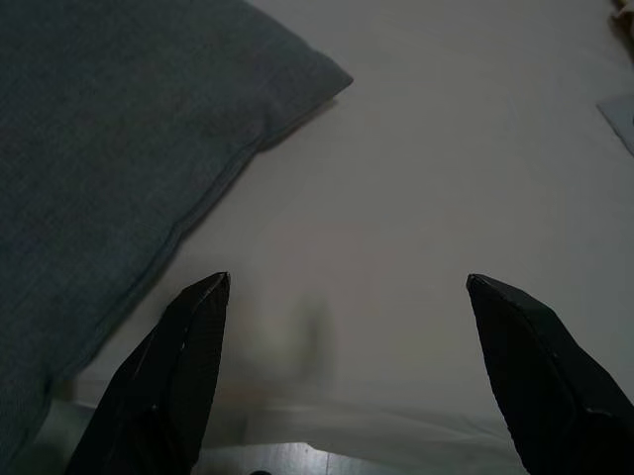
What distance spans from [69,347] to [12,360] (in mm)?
26

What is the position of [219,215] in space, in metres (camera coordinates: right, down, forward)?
(-0.074, -0.012, 0.304)

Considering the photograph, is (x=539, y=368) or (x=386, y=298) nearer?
(x=539, y=368)

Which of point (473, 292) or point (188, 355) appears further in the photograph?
point (473, 292)

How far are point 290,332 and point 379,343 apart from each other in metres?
0.066

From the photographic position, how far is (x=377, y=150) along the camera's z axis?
36.0 cm

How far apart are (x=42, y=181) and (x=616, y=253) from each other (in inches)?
17.87

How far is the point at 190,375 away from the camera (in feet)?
0.261

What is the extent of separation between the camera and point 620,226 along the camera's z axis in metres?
0.386

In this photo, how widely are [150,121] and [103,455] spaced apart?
0.700 feet

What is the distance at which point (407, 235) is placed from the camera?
13.01 inches

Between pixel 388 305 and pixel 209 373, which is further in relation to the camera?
pixel 388 305

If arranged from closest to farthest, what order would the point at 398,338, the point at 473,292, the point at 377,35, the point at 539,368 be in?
the point at 539,368 < the point at 473,292 < the point at 398,338 < the point at 377,35

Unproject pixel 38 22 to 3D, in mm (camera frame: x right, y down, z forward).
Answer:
(-151, -113, 217)

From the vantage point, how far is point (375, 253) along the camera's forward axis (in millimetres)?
317

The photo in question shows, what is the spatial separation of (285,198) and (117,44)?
152 mm

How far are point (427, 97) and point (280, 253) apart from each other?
0.746 feet

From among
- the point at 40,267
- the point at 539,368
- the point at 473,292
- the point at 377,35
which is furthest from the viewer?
the point at 377,35

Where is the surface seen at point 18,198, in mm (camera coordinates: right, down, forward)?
(-147, -16, 197)

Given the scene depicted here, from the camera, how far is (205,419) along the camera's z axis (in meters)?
0.087

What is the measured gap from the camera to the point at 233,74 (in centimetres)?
26.2

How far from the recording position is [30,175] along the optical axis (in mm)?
201

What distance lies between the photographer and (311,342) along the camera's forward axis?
283mm
